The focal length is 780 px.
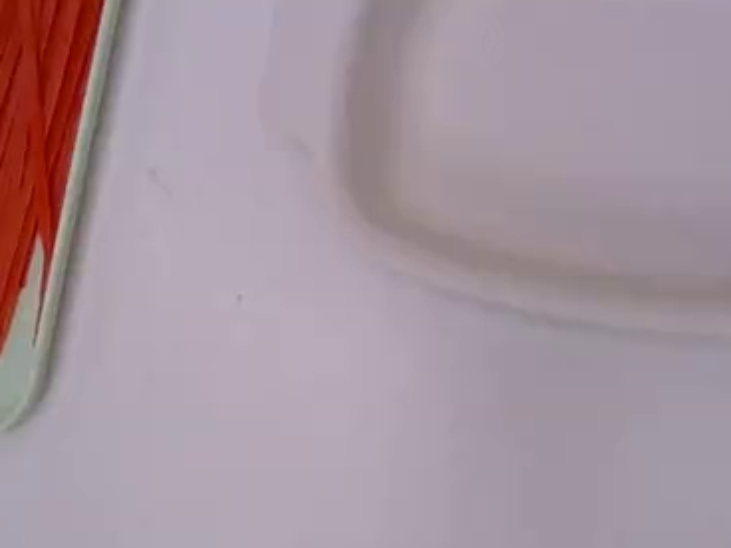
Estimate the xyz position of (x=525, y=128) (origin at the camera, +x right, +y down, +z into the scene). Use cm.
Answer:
(6.1, -5.5, 30.4)

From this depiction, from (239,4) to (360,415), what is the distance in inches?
6.94

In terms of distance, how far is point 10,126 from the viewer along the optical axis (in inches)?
13.48

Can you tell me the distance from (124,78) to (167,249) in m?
0.076

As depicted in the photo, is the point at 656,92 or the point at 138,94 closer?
the point at 656,92

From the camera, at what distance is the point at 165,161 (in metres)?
0.334

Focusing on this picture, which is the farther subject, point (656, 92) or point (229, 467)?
point (229, 467)

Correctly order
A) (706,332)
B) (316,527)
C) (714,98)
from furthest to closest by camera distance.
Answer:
(316,527), (714,98), (706,332)

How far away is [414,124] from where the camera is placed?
1.021 feet

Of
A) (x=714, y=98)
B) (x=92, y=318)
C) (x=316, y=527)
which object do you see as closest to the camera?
(x=714, y=98)

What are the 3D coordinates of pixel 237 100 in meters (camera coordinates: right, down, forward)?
(-0.053, -0.071, 0.329)

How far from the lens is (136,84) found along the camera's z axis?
338 mm

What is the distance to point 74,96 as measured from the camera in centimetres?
33.9

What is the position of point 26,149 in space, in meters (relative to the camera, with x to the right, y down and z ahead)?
(-0.147, -0.054, 0.340)

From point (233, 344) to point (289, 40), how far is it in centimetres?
12.2

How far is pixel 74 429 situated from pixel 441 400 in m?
0.162

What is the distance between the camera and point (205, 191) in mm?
330

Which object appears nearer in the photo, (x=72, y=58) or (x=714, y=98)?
(x=714, y=98)

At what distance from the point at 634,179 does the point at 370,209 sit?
9.9 cm

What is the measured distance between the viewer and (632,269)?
292 millimetres

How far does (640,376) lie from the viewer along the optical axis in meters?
0.291

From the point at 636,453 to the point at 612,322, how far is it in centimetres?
6.1

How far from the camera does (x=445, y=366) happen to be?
306mm
